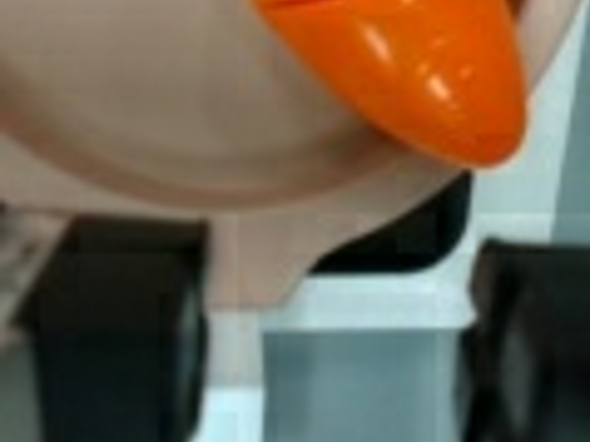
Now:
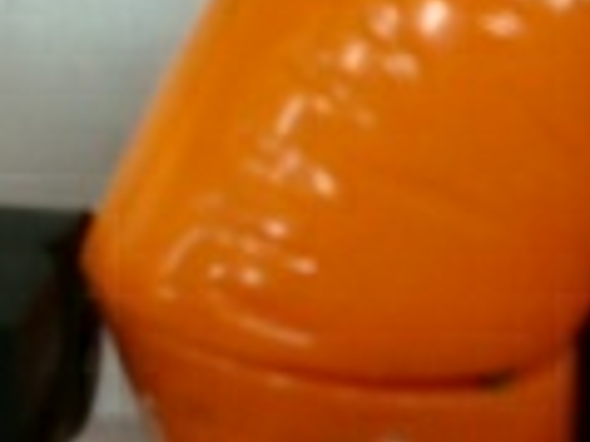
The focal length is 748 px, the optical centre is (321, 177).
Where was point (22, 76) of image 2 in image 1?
out of view
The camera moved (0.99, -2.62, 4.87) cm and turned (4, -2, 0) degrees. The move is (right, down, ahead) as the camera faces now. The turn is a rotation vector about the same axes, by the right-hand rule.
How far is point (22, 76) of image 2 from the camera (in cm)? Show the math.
In image 1: out of view, so can't triangulate
Depth ≈ 8.5 cm
